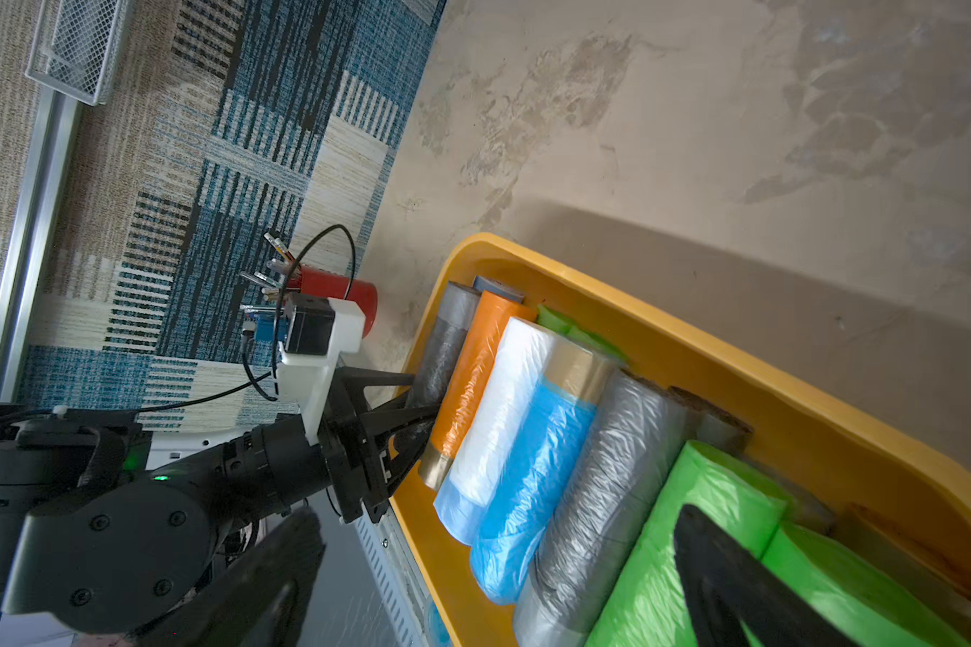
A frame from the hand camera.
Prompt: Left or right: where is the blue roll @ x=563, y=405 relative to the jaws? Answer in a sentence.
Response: Aligning the TCP with the blue roll @ x=563, y=405 requires a shift to the right.

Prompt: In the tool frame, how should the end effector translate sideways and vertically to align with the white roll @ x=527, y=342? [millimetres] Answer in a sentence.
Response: In the tool frame, pointing the fingers straight at the white roll @ x=527, y=342 calls for a shift of 21 millimetres to the right and 34 millimetres down.

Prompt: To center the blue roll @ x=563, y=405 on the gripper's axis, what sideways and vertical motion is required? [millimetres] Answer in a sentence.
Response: To center the blue roll @ x=563, y=405 on the tool axis, the gripper moves 40 millimetres to the right and 50 millimetres down.

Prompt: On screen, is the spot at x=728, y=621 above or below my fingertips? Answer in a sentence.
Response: In the shot, the spot at x=728, y=621 is below the fingertips.

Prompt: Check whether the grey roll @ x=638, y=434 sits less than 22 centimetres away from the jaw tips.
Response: Yes.

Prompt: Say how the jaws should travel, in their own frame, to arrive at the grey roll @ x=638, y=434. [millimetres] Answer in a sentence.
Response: In the gripper frame, the offset from the fingertips to the grey roll @ x=638, y=434 is 70 millimetres to the right, 39 millimetres down and 75 millimetres forward.

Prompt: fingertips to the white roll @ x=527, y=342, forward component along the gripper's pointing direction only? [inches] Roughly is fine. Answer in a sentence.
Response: The along-axis distance from the fingertips to the white roll @ x=527, y=342 works out to 6 inches.

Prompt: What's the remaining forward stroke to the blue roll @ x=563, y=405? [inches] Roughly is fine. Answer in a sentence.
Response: Along the gripper's pointing direction, the blue roll @ x=563, y=405 lies ahead of the fingertips by 4 inches.

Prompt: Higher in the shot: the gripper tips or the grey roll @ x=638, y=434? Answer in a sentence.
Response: In the shot, the grey roll @ x=638, y=434 appears higher than the gripper tips.

